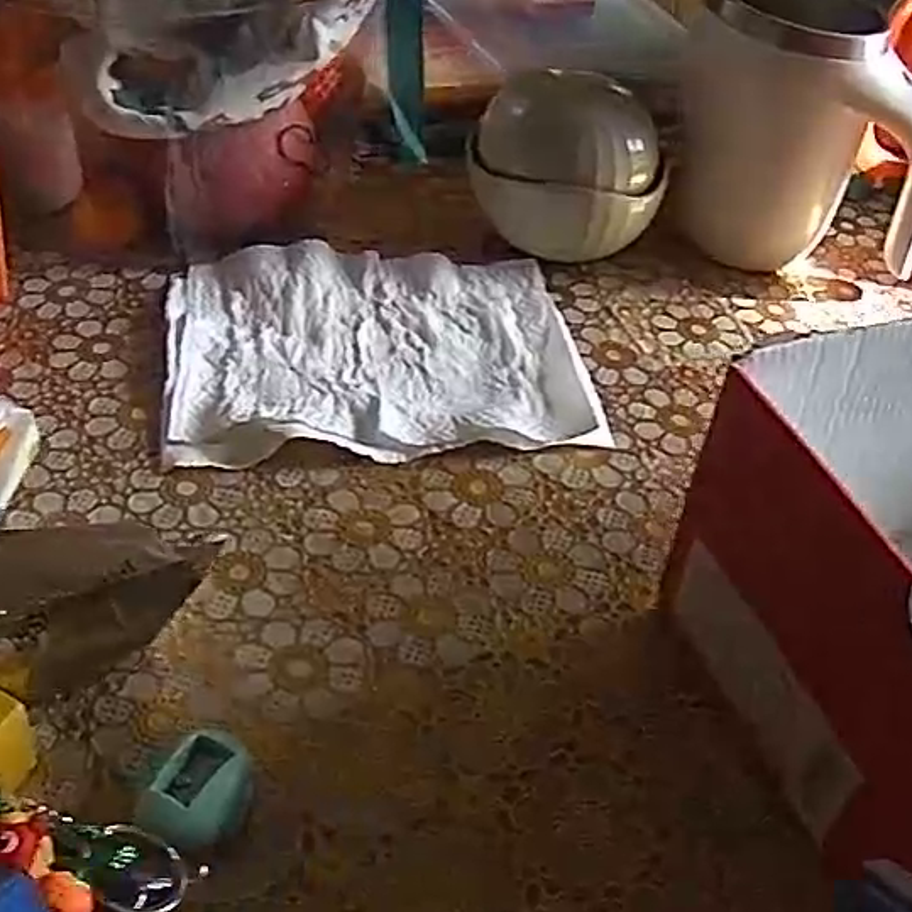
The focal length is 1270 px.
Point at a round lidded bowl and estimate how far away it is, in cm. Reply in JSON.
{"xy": [567, 166], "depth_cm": 52.8}
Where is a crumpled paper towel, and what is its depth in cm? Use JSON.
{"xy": [373, 352], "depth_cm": 51.5}
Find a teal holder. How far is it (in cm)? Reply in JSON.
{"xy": [195, 784], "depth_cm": 35.5}
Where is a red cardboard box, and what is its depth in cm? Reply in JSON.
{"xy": [796, 615], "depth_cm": 35.8}
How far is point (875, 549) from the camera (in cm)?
31.9
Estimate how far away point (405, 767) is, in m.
0.384
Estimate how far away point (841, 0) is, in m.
0.546
